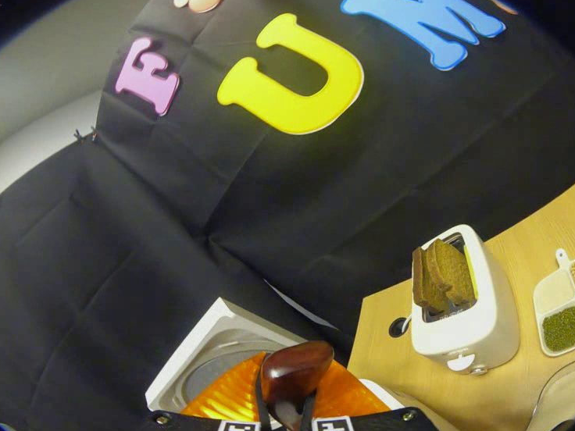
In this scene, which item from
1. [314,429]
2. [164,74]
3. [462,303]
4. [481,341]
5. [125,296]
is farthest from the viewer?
[125,296]

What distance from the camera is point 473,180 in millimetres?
495

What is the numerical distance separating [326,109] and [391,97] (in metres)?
0.161

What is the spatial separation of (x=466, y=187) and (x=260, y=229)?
59.2cm

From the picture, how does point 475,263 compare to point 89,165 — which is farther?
point 89,165

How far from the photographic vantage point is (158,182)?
74.5cm

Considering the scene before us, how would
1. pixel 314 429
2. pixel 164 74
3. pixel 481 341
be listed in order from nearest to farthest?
pixel 314 429, pixel 481 341, pixel 164 74

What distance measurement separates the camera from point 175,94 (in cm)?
62.8

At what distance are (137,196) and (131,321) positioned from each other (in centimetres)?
52.6

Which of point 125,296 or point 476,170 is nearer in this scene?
point 476,170

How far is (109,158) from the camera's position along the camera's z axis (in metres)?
0.763

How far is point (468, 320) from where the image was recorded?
226 mm

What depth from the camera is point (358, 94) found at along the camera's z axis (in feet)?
1.671

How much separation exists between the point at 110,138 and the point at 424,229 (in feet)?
3.630

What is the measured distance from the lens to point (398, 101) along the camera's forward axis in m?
0.479

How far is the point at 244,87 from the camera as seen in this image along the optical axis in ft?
1.878

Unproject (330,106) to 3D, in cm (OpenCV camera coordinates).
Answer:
(10.2, -29.7, 54.1)

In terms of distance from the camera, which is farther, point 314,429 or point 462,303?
point 462,303

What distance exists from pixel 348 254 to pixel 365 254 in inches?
1.96

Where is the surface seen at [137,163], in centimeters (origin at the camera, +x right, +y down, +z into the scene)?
(-51.2, -22.0, 73.9)

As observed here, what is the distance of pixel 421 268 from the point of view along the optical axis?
327 millimetres

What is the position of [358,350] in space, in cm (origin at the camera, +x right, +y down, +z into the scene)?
(19.1, 39.9, 55.3)

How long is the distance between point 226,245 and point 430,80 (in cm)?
78.5
